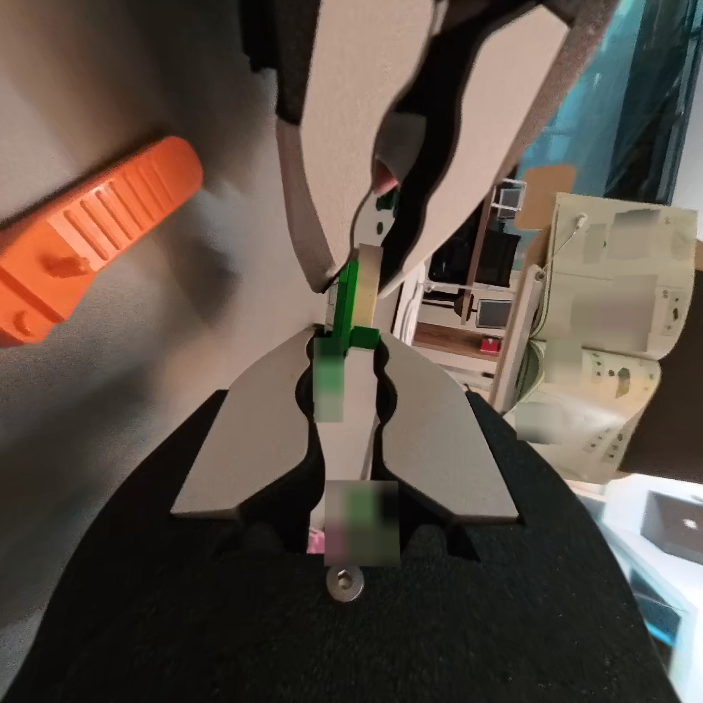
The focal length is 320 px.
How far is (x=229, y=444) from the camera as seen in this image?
0.076m

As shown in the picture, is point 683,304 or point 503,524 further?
point 683,304

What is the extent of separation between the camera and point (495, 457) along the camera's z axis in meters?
0.074

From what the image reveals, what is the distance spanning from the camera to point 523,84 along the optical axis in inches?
3.69

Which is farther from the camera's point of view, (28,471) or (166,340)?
(166,340)

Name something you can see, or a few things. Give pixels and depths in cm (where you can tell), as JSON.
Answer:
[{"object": "plate", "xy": [346, 299], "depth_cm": 11.5}, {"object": "open instruction booklet", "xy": [586, 307]}]

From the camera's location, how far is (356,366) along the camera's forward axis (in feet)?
1.066

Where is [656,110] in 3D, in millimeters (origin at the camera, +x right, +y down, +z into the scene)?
(3297, -2608, 3574)

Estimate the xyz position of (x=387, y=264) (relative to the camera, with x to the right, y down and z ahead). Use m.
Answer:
(0.014, -0.033, 0.123)

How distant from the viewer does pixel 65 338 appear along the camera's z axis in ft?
0.266

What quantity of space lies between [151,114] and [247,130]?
43 mm

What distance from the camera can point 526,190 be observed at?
176.4 cm

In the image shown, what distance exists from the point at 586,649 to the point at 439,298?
6.894ft

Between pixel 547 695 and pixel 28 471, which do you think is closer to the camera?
pixel 547 695

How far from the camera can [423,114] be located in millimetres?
109

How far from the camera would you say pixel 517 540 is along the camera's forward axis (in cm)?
5.8

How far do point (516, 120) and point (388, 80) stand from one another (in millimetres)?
45

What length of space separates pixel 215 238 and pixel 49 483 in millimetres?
91
